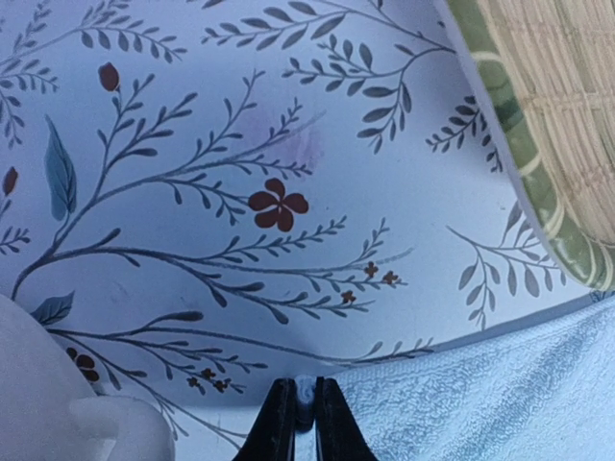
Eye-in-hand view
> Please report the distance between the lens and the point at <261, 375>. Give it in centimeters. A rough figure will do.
9 cm.
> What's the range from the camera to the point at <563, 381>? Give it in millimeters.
104 mm.
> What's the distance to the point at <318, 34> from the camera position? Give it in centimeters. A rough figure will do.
8 cm.
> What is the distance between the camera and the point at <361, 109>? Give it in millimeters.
85 mm.
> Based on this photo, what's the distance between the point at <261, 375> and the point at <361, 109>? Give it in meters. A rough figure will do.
0.08 m.
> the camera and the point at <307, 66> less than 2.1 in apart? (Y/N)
N.
